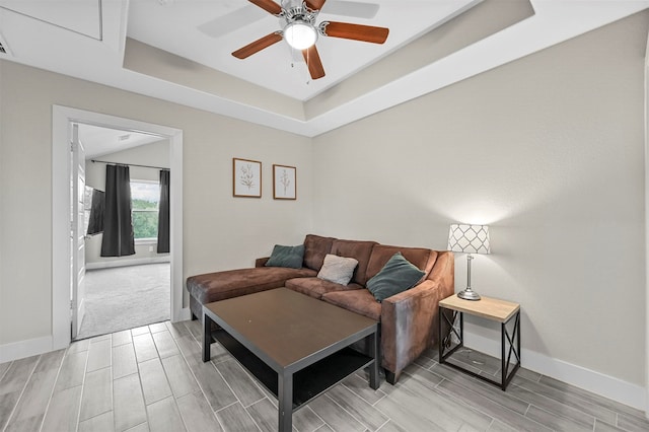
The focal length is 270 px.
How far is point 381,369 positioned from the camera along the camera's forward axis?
215cm

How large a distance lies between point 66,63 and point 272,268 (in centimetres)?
286

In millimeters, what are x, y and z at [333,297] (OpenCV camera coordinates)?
(81, 768, 2531)

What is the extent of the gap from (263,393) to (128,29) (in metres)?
3.21

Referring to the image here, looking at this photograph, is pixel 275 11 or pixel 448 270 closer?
pixel 275 11

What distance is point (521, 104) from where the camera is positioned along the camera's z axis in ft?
7.50

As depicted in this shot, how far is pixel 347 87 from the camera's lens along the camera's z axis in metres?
3.21

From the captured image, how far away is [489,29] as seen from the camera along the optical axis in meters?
2.01

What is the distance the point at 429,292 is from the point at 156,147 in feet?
24.4

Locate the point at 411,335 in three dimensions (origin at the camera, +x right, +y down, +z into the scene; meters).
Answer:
(0.68, 0.93, 2.11)

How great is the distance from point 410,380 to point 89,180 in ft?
24.4

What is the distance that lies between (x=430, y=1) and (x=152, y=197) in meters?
7.58

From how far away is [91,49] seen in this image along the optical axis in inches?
85.4

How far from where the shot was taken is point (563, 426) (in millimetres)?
1610

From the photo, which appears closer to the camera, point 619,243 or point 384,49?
point 619,243

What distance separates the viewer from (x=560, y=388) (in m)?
1.96

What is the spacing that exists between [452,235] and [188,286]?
292cm

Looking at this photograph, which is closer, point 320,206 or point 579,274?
point 579,274

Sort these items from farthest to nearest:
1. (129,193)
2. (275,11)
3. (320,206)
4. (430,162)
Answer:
1. (129,193)
2. (320,206)
3. (430,162)
4. (275,11)

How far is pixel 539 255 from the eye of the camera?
219 cm

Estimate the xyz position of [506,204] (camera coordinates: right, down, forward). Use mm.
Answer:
(1609, -103, 2379)

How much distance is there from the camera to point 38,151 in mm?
2432

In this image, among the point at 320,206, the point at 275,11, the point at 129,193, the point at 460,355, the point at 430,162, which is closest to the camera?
the point at 275,11
